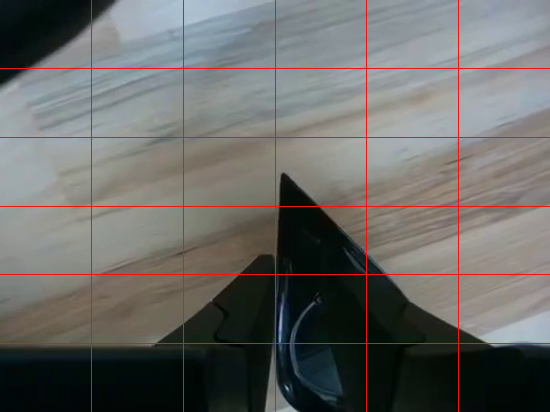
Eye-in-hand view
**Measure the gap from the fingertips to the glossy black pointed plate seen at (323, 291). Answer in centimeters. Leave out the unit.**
1.1

